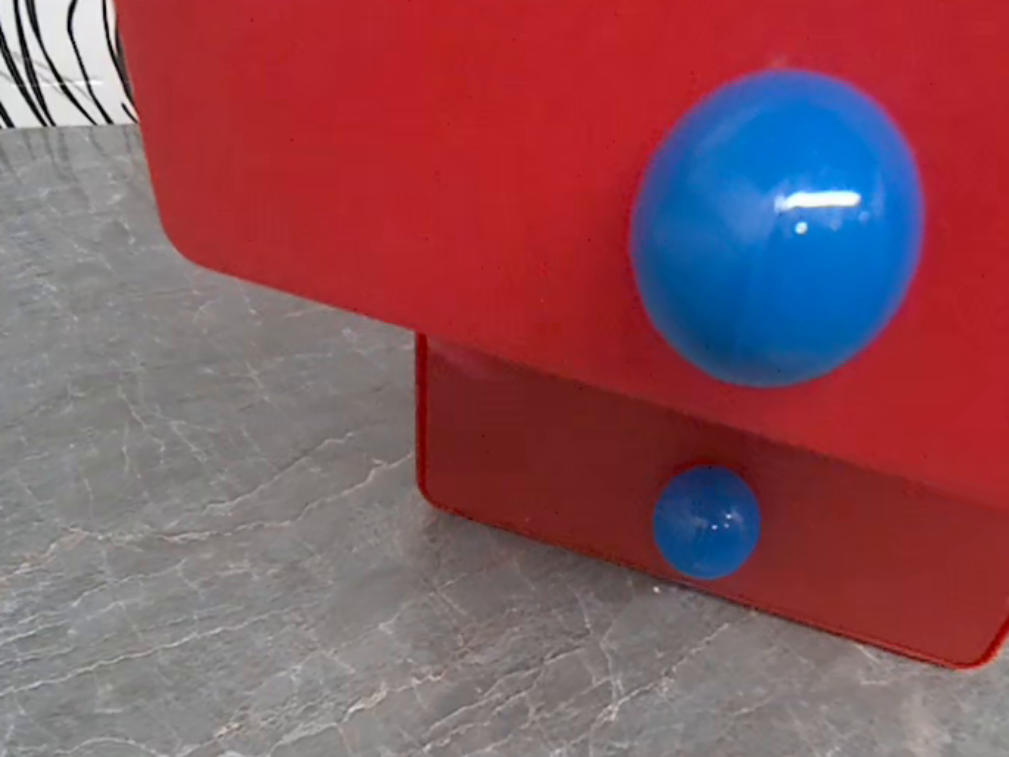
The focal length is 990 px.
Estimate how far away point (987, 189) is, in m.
0.109
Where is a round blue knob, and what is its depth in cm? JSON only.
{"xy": [777, 206], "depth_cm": 9.7}
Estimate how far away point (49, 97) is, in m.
0.529
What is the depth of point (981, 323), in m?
0.118
